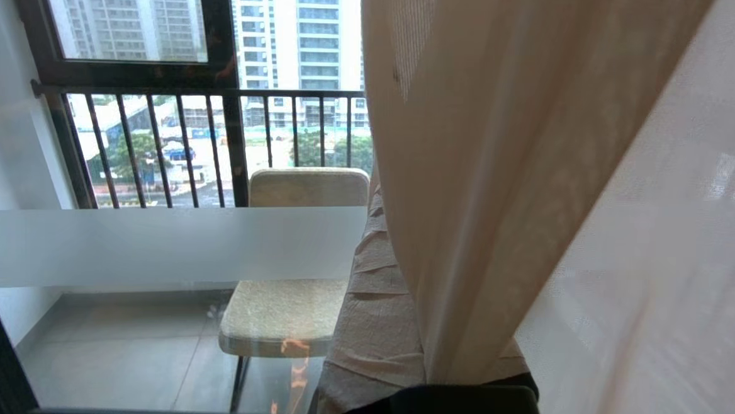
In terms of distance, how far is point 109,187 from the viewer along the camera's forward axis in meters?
1.741

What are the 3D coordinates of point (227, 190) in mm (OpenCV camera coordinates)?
(-606, -66, 1777)

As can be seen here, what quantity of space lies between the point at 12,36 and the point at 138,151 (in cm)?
53.3

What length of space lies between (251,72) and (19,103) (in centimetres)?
83.1

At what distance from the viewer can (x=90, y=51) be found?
1.519 m

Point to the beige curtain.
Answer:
(475, 163)

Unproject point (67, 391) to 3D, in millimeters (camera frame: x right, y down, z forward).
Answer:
(-1139, 698, 1562)

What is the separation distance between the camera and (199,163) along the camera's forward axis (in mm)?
1725

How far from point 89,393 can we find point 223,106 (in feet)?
3.932

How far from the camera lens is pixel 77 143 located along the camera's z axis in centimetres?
164.5

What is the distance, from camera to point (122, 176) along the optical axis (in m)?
1.723

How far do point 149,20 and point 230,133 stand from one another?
48.5 centimetres

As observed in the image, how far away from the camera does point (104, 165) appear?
1.698m

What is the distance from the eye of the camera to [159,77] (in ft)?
5.160

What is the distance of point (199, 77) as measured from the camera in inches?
62.34
